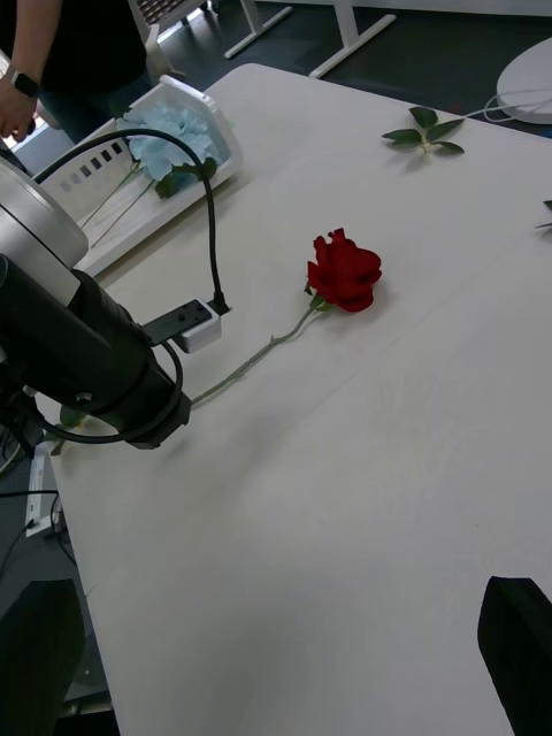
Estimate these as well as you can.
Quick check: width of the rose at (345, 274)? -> 7.9 centimetres
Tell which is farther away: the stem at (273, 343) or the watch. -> the watch
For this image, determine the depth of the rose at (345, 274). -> 47.9 centimetres
